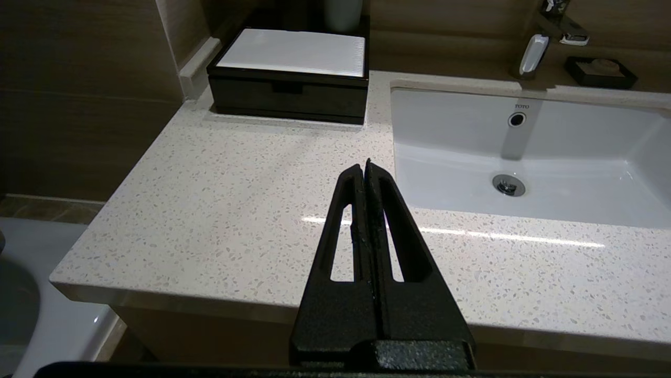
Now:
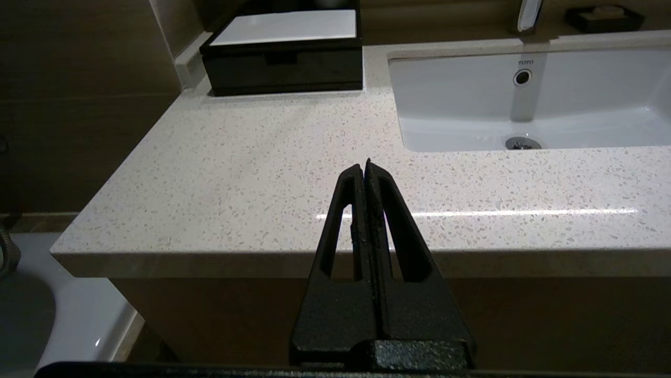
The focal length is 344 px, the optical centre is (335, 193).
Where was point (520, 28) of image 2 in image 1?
[521, 73]
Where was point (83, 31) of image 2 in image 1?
[87, 34]
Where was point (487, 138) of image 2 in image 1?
[476, 173]
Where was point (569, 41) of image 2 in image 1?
[565, 92]
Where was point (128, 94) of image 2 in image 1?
[128, 97]
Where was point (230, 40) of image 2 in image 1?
[237, 62]
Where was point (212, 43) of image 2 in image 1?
[218, 63]
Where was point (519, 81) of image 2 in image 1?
[513, 122]
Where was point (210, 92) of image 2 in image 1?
[213, 108]
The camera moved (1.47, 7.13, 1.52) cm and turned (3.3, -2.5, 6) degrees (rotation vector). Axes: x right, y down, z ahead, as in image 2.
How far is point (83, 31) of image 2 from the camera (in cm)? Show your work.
In image 1: (87, 34)
Lens distortion: small
Corrected for the turn = (87, 34) rotated by (-3.3, 2.5, -6) degrees = (101, 86)
Disparity in y = 86 − 31 = 55 px
Pixels from centre = 86 − 193 = -107 px
Depth = (focal length × move down − pixels from centre × move ahead) / disparity = (344 × 7.13 − (-107) × 1.52) / 55 = (2452.72 − (-162.64)) / 55 = 2615.36 / 55 = 47.6 cm
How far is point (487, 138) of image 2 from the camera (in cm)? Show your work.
In image 1: (476, 173)
Lens distortion: small
Corrected for the turn = (476, 173) rotated by (-3.3, 2.5, -6) degrees = (491, 177)
Disparity in y = 177 − 138 = 39 px
Pixels from centre = 177 − 193 = -16 px
Depth = (focal length × move down − pixels from centre × move ahead) / disparity = (344 × 7.13 − (-16) × 1.52) / 39 = (2452.72 − (-24.32)) / 39 = 2477.04 / 39 = 63.5 cm
